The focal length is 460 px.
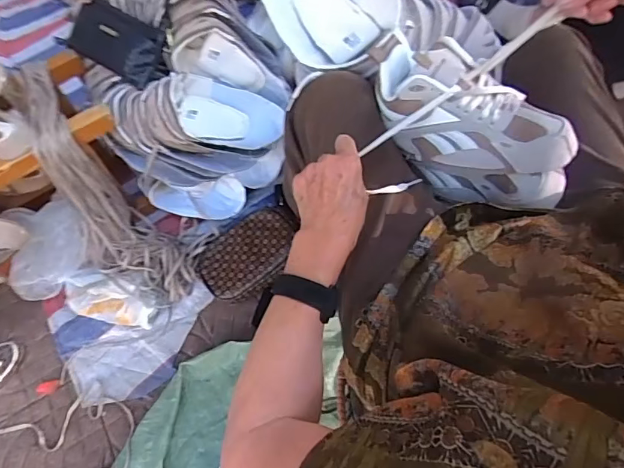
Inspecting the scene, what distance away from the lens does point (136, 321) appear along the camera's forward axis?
929 millimetres

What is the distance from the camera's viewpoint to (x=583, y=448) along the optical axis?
16.6 cm

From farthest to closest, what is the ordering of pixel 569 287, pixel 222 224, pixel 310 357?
pixel 222 224
pixel 310 357
pixel 569 287

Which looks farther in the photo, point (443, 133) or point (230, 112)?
point (230, 112)

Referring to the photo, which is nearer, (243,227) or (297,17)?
(297,17)

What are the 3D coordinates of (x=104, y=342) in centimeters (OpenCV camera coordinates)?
(-42.9, 22.3, 94.6)

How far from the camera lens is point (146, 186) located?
99.6 centimetres

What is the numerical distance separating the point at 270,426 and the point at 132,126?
693 mm

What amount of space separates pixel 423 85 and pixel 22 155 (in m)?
0.688

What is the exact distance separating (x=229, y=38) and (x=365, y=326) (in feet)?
2.103

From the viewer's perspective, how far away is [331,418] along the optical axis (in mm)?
818

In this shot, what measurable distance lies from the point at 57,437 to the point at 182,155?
0.585 m

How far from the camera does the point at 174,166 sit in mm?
924

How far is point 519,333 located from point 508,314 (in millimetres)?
28

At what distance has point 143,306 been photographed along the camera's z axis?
92.6cm

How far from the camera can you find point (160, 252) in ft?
3.185

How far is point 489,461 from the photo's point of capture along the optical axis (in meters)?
0.182

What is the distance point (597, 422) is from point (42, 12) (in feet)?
5.883

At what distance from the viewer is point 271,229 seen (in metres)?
0.953

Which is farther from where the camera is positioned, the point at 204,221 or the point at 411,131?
the point at 204,221

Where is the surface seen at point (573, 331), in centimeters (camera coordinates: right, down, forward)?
(12.9, 4.8, 22.7)

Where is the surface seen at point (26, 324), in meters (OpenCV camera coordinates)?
(-0.613, 0.195, 0.986)

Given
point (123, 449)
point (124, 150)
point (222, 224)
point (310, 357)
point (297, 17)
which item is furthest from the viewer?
point (222, 224)
